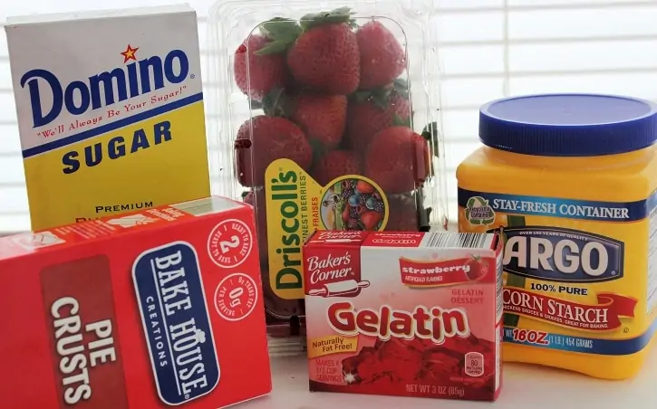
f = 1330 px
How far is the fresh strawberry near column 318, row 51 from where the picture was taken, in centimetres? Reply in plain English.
The fresh strawberry near column 318, row 51 appears at a camera distance of 62 cm.
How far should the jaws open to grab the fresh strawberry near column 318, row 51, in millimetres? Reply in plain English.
The estimated width of the fresh strawberry near column 318, row 51 is 43 mm.
